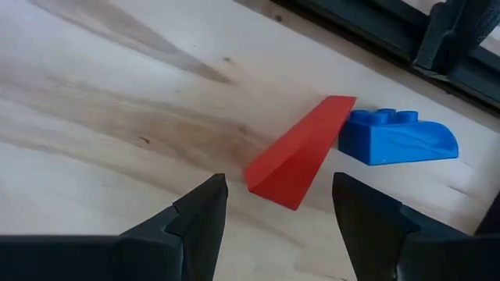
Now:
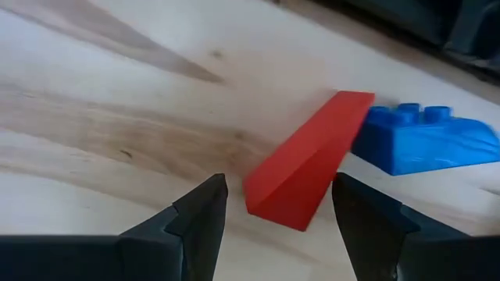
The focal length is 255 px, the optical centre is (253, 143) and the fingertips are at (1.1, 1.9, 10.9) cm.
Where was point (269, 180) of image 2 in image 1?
[268, 165]
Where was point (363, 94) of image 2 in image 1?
[347, 97]
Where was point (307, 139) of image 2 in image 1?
[300, 133]
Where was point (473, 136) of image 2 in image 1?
[435, 136]
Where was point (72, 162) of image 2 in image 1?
[97, 145]
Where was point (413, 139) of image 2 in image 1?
[387, 136]
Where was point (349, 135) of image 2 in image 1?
[334, 131]
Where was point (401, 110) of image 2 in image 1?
[378, 113]
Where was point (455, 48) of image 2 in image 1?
[420, 65]
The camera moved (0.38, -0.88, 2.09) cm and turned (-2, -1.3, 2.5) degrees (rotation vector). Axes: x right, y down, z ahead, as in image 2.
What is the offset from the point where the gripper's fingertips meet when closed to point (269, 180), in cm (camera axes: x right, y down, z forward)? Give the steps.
In image 1: (268, 165)
Lens distortion: small
Corrected for the turn = (268, 165) rotated by (2, 1.3, -2.5) degrees = (275, 155)
Parallax in y = 155 - 180 = -25 px
Pixels from centre = 155 - 143 = 12 px
Depth = (focal length * move down - pixels from centre * move ahead) / parallax = (255 * (-0.88) - 12 * 2.09) / (-25) = (-224.4 - 25.08) / (-25) = -249.48 / (-25) = 10.0 cm
Right of the camera = (x - centre x) * depth / focal length = (269 - 253) * 10.0 / 255 = 0.6 cm
Down from the camera = (y - centre y) * depth / focal length = (180 - 143) * 10.0 / 255 = 1.5 cm
Offset = (right, down, depth) - fingertips = (0.6, 1.5, 10.0) - (1.1, 1.9, 10.9) = (-0.5, -0.4, -0.9) cm
Would the fingertips close on that exact spot? yes
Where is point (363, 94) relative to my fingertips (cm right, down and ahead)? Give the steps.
In image 1: (347, 97)
Lens distortion: small
Corrected for the turn = (347, 97) rotated by (2, 1.3, -2.5) degrees = (352, 83)
Parallax in x = 352 - 363 = -11 px
Pixels from centre = 352 - 253 = 99 px
Depth = (focal length * move right - pixels from centre * move ahead) / parallax = (255 * 0.38 - 99 * 2.09) / (-11) = (96.9 - 206.91) / (-11) = -110.01 / (-11) = 10.0 cm
Right of the camera = (x - centre x) * depth / focal length = (363 - 253) * 10.0 / 255 = 4.3 cm
Down from the camera = (y - centre y) * depth / focal length = (94 - 143) * 10.0 / 255 = -1.9 cm
Offset = (right, down, depth) - fingertips = (4.3, -1.9, 10.0) - (1.1, 1.9, 10.9) = (3.2, -3.8, -0.9) cm
Would the fingertips close on that exact spot? no
